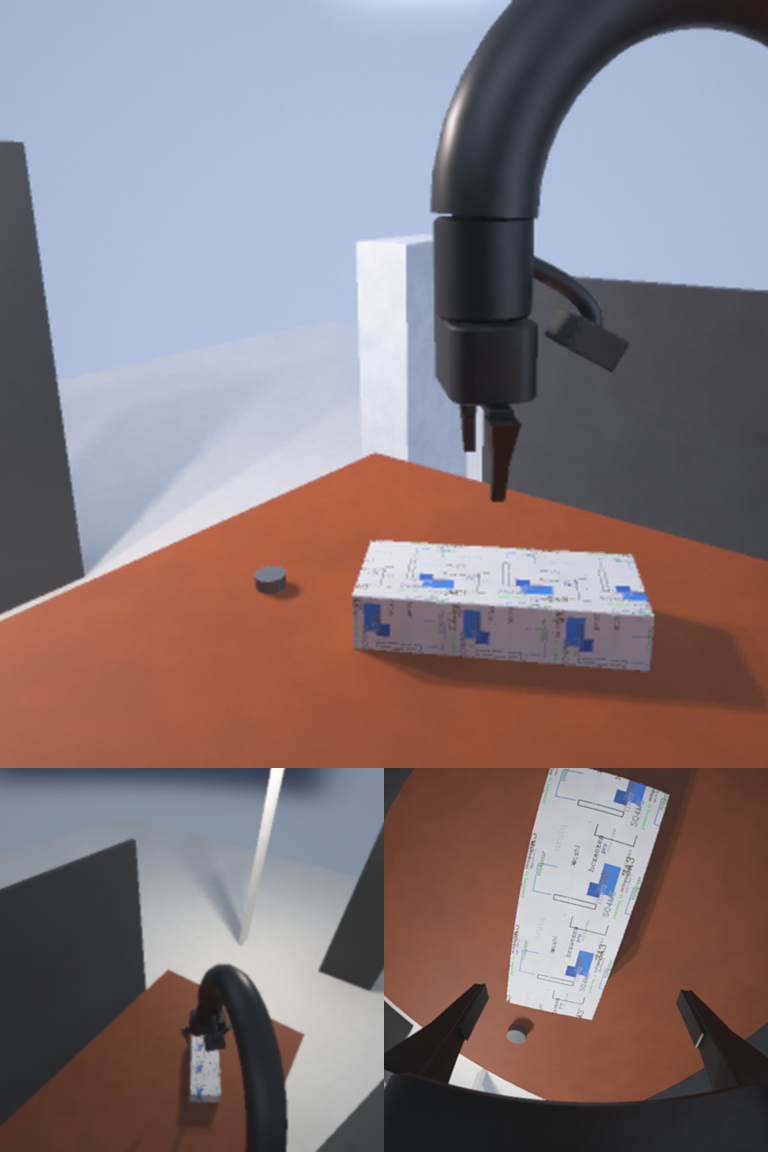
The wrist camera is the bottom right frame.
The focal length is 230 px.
Operator: Estimate depth: the spot at pixel <617, 923>. (in cm) Format: JSON
Robot: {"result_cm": 17.6}
Operator: the depth at the box at <580, 887> in cm? Format: JSON
Robot: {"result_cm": 16.3}
Operator: What's the depth of the cap at <517, 1033> in this frame in cm? Format: JSON
Robot: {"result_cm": 28.3}
Operator: Pick the nearer of the spot at pixel <398, 1026> and the spot at pixel <763, 768>. Format: JSON
Robot: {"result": "spot at pixel <763, 768>"}
Operator: camera to the spot at pixel <521, 1034> longer than camera to the spot at pixel <506, 871>? Format: JSON
Robot: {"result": true}
Operator: Work out how far the spot at pixel <472, 840> is from the camera's viewpoint. (in cm) Format: JSON
Robot: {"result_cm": 18.4}
Operator: Find the distance between the spot at pixel <441, 925> and the camera. (in cm) Format: JSON
Robot: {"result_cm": 22.6}
